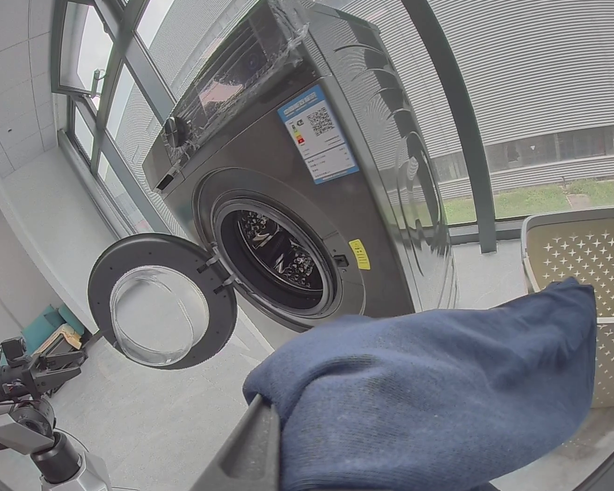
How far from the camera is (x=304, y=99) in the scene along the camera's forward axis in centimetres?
25.6

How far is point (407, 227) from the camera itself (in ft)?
1.17

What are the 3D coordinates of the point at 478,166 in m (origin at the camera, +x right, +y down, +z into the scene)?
(0.582, -0.269, 0.716)

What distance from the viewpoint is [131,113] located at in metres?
1.72

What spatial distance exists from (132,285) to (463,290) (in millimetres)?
1050

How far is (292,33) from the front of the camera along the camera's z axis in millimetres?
211

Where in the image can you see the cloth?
[442, 393]

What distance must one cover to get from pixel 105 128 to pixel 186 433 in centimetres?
312.6

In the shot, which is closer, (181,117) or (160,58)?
(181,117)

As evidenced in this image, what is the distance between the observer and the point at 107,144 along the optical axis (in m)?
2.17

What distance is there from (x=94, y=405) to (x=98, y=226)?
286.5cm

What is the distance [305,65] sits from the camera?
231mm

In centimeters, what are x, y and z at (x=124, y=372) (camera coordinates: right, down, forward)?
(-129.9, 91.3, 132.0)

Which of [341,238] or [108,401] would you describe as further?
[108,401]

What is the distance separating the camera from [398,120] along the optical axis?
0.40 m

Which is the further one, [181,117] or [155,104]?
[155,104]

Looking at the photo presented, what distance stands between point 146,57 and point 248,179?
1.74m

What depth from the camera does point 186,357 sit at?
0.67m
